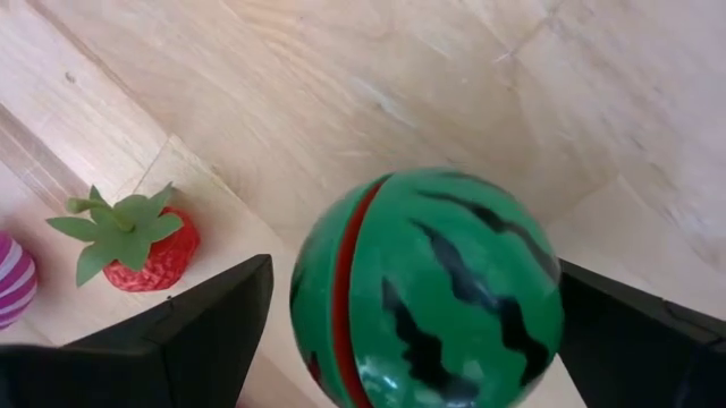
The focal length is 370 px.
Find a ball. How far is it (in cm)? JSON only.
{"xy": [18, 278], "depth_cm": 15.3}
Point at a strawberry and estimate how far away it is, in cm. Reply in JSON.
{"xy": [142, 234], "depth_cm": 11.7}
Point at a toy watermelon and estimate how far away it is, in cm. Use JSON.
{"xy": [427, 305], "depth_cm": 6.6}
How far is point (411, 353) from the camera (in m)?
0.067
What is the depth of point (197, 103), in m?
0.124
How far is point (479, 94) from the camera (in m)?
0.103
